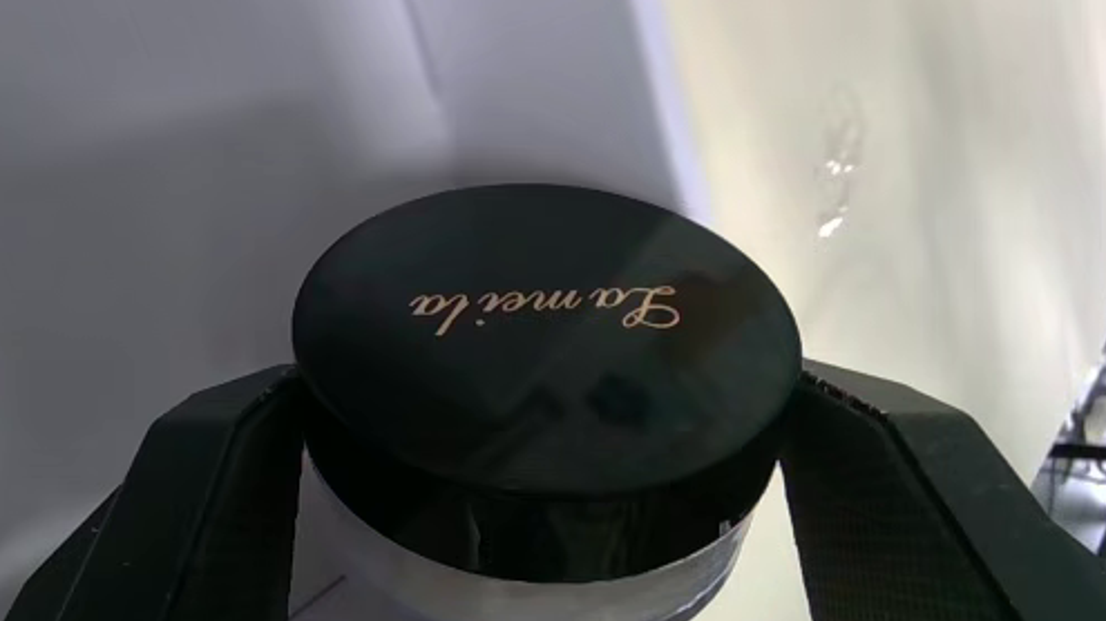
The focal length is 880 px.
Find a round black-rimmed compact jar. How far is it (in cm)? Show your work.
Location: (553, 369)
Edge pixels: (296, 356), (766, 483)
Apparent span = √((766 − 296)² + (483 − 356)²) = 487 px
Real span ≈ 4.6 cm
Distance from the camera = focal length × real span ÷ apparent span = 880 × 4.6 ÷ 487 = 8.3 cm
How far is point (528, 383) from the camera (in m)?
0.082
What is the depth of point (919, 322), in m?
0.315
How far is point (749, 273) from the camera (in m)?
0.095
